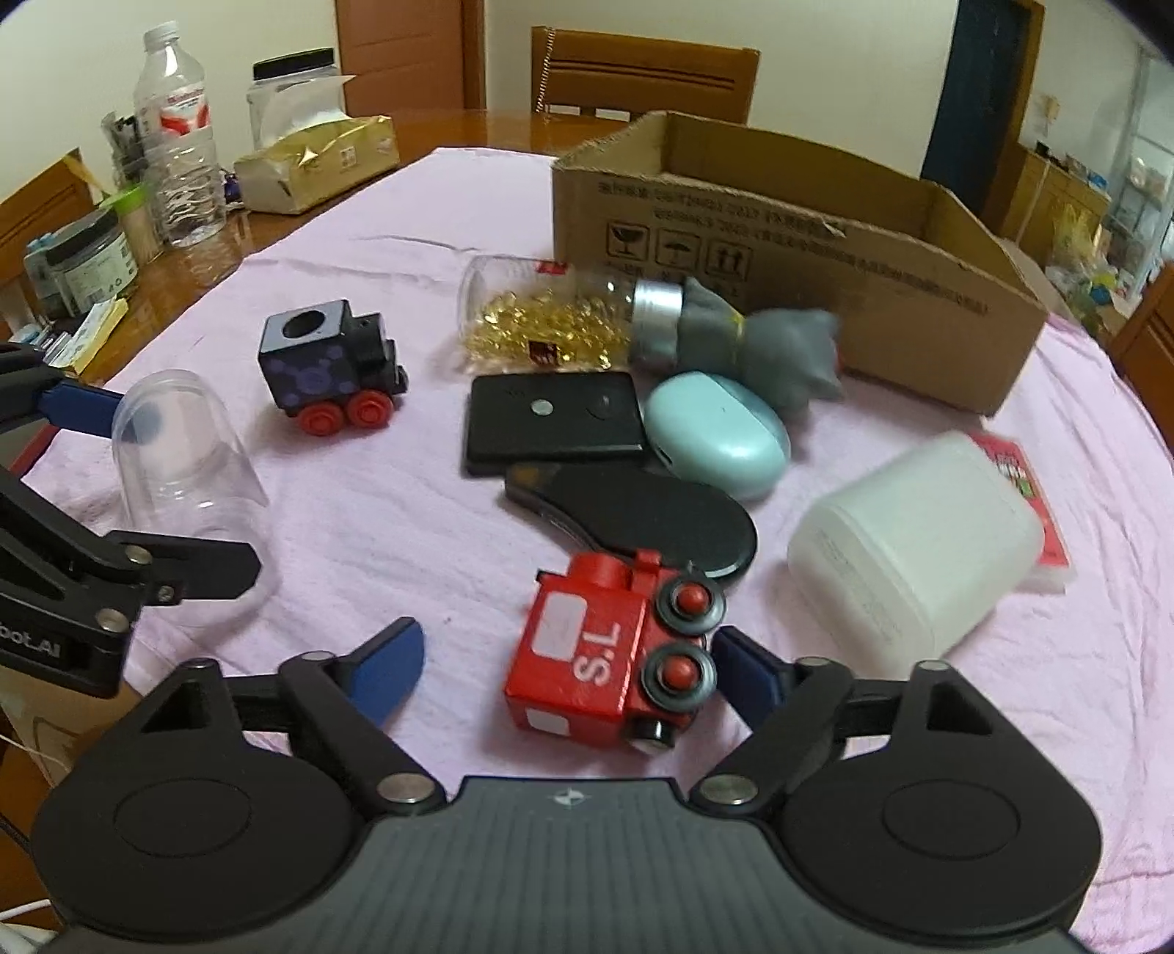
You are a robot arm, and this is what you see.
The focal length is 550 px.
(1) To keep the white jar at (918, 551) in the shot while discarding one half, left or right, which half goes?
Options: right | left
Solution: left
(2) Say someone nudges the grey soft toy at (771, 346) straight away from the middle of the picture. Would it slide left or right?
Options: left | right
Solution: right
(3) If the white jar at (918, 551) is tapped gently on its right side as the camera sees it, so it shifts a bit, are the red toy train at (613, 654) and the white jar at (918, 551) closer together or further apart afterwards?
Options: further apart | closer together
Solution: closer together
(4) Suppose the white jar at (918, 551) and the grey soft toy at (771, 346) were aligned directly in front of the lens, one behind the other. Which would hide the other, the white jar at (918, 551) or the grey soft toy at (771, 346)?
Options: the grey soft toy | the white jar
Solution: the white jar
